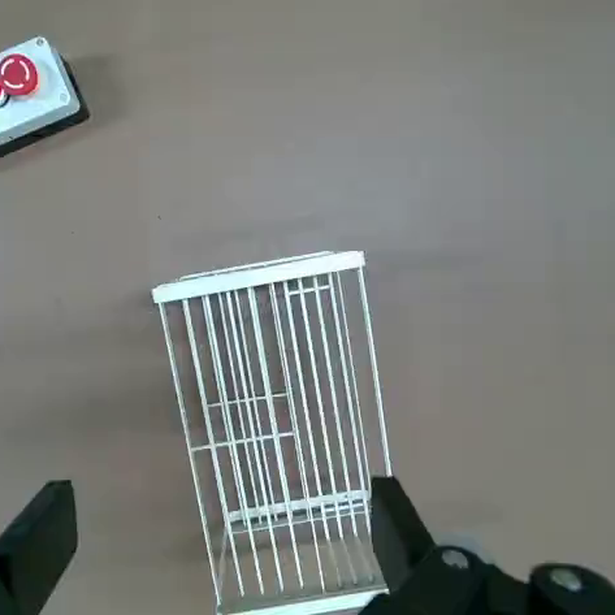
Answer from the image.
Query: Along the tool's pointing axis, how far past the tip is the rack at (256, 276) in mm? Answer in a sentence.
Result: Projected onto the approach axis, the distance from the fingertips to the rack comes to 272 millimeters.
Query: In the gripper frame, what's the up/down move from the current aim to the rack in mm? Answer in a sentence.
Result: In the gripper frame, the vertical correction needed to align with the rack is 48 millimeters up.
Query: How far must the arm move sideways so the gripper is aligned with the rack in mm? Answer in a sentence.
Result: Centering the tool tip on the rack calls for a sideways translation of 9 millimeters right.
